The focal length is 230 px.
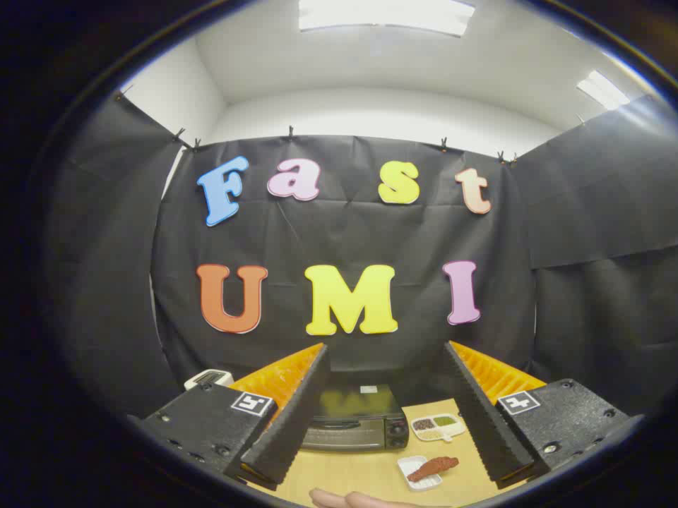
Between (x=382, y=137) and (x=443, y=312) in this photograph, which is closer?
(x=443, y=312)

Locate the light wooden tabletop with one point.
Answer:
(360, 473)

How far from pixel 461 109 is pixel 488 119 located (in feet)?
0.79

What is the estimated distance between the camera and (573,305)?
1.760 ft

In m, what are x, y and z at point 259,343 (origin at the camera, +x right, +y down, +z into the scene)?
(-0.324, 0.382, 0.773)

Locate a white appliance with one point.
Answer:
[208, 379]

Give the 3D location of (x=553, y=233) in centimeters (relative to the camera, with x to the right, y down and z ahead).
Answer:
(98.1, -12.0, 69.9)

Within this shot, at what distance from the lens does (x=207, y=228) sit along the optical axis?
2.857 feet

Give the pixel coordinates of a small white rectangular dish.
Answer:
(407,467)

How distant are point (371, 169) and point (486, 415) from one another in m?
1.06

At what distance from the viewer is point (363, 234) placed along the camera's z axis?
90.1 cm

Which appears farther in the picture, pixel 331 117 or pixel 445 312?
pixel 331 117

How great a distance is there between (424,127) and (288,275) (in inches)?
47.32

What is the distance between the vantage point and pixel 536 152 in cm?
77.6

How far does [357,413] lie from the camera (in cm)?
42.4

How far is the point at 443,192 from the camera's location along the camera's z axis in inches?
37.61

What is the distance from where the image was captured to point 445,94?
122.3 cm

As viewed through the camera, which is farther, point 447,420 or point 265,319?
point 265,319

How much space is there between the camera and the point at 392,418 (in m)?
0.38

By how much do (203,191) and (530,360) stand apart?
188.0cm
